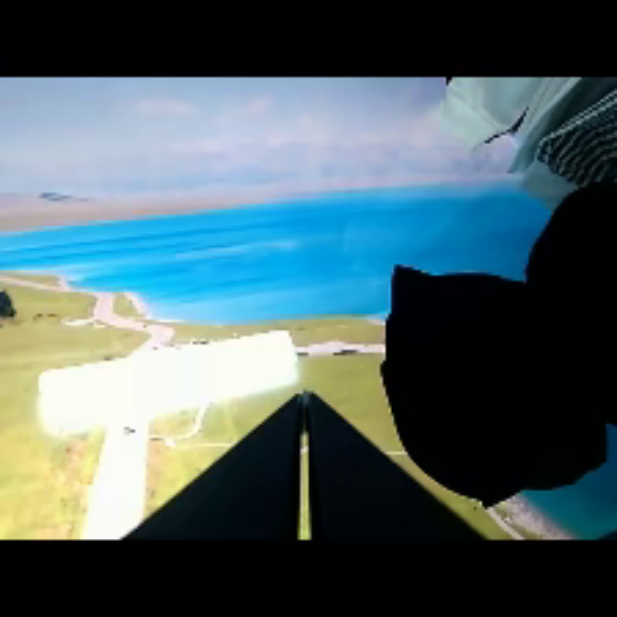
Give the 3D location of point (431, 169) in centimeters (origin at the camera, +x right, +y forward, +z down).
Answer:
(20.4, 94.2, -21.3)

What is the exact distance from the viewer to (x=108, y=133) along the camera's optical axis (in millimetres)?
767

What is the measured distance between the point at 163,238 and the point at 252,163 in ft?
0.551

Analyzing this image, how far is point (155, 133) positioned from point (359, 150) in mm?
280

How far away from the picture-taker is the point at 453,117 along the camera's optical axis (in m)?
1.008

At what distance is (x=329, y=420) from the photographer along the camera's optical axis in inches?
6.09

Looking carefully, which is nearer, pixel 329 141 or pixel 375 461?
pixel 375 461

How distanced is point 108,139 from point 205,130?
0.122 metres

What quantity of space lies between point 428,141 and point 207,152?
34.5 centimetres

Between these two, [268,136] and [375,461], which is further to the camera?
[268,136]

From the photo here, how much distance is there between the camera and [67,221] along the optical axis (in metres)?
0.695

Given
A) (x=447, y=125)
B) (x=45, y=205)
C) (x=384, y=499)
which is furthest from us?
(x=447, y=125)

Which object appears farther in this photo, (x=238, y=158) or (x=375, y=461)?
(x=238, y=158)

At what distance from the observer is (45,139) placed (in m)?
0.732

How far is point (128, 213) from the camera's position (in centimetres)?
72.7

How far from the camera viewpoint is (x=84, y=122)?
30.04 inches

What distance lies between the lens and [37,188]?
2.293 ft

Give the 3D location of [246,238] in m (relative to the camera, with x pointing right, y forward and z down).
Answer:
(-0.048, 0.772, -0.094)

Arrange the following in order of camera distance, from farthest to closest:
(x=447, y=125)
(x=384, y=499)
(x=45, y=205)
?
(x=447, y=125), (x=45, y=205), (x=384, y=499)

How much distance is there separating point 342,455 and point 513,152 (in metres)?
0.974

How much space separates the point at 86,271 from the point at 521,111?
2.204 ft

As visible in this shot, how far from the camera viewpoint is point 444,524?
115 millimetres

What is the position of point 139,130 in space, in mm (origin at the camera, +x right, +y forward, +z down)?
(-176, 785, -224)
